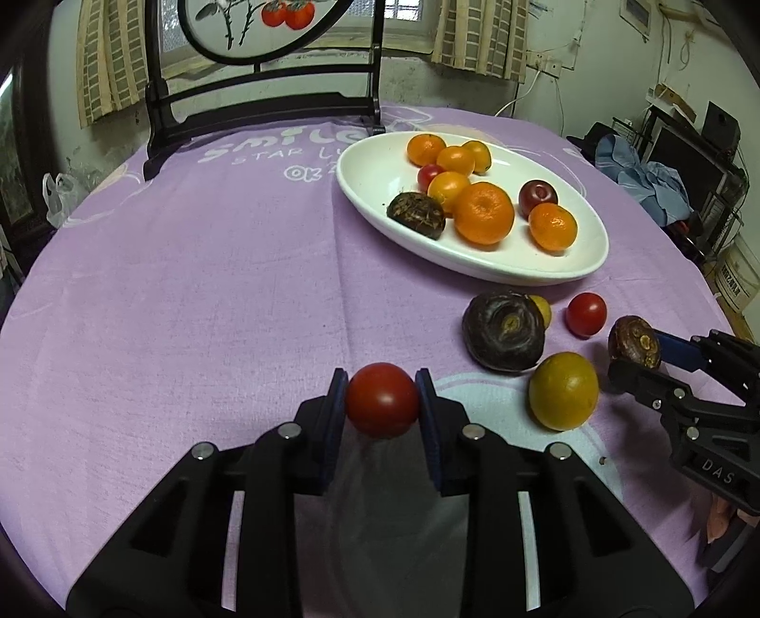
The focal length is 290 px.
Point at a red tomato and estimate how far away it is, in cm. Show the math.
Pixel: (381, 395)
Opposite edges: (382, 362), (382, 438)
Size in pixels = 438 − 362 = 76 px
True size ≈ 2.9 cm
Distance = focal length × true size / size in pixels = 290 × 2.9 / 76 = 11.1 cm
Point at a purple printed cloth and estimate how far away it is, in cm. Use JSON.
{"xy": [202, 299], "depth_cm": 16.1}
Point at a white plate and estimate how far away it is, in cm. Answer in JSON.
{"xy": [375, 170], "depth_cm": 26.5}
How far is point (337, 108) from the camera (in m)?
0.357
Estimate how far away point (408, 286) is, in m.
0.181
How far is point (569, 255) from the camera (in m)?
0.212
